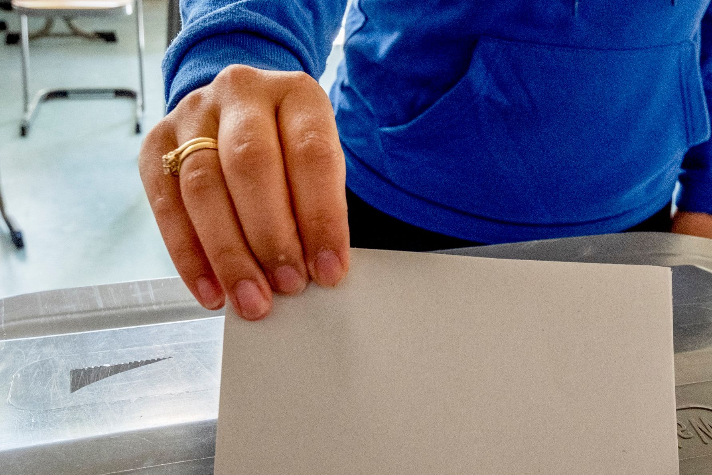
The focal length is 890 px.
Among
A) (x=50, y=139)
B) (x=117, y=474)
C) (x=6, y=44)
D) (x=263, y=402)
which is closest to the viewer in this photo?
(x=263, y=402)

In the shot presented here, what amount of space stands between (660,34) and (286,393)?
0.61 metres

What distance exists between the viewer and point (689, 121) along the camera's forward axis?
0.96m

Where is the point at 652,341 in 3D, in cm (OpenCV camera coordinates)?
(15, 5, 45)

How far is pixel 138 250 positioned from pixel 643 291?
2.34 meters

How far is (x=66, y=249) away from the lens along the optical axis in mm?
2678

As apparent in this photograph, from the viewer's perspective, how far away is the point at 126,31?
4.63m

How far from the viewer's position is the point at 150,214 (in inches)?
120

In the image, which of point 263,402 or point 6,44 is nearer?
point 263,402

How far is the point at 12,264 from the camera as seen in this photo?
2598mm

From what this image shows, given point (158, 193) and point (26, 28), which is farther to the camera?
point (26, 28)

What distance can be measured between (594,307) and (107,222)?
254 cm

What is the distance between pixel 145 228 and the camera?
281 cm

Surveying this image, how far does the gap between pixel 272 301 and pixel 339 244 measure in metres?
0.04

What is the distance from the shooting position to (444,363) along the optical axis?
435 mm

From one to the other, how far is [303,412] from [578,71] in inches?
21.0

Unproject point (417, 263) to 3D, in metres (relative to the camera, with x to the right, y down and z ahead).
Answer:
(0.03, 0.01, 0.44)

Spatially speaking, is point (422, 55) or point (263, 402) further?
point (422, 55)

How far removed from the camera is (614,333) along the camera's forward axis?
452 mm

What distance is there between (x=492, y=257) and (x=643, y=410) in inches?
4.8

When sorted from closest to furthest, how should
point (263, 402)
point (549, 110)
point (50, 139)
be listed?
point (263, 402)
point (549, 110)
point (50, 139)

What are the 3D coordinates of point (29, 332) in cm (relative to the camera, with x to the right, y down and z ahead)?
(-23, 7, 67)

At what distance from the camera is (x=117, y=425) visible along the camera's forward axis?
55cm
